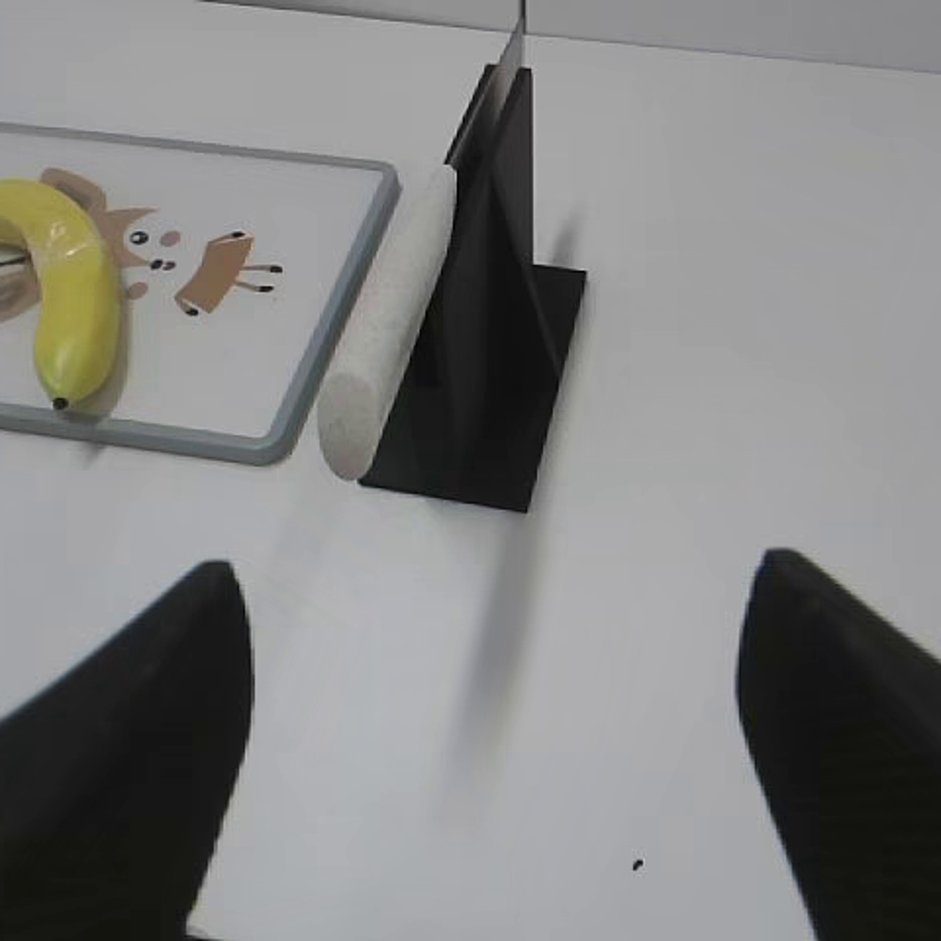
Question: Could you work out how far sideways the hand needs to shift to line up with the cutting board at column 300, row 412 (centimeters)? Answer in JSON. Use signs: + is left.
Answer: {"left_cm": 8.8}

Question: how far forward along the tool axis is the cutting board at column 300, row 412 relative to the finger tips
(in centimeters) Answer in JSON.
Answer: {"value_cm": 31.9}

